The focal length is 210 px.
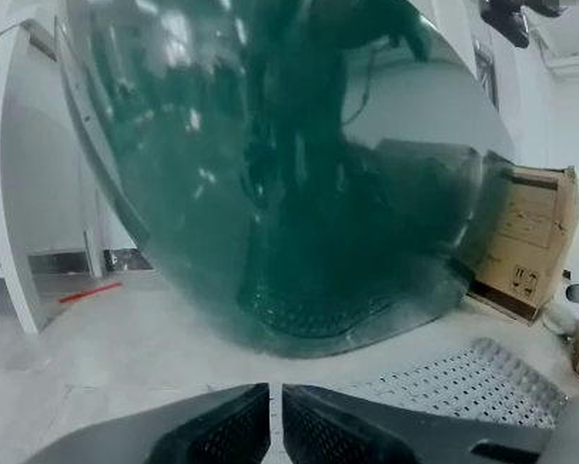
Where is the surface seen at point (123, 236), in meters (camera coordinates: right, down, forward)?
(-0.666, -0.011, 0.744)

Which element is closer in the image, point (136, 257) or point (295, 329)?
point (295, 329)

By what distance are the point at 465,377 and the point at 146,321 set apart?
71.9 cm

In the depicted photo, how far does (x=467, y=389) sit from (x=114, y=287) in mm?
1005

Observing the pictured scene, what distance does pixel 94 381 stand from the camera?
22.8 centimetres

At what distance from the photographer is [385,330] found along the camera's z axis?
405 mm

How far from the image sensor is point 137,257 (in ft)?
2.499

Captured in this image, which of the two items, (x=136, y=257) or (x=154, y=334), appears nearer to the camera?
(x=154, y=334)

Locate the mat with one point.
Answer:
(471, 383)

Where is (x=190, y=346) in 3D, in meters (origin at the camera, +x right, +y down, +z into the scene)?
(-0.200, 0.222, 0.364)

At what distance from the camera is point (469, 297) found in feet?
2.333

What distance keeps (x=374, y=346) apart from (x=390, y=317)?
0.074 metres

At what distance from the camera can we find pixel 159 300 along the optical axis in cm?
54.3

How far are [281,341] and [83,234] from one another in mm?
881

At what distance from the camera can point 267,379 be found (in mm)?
301

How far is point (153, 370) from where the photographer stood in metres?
0.285

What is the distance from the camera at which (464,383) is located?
0.278 metres
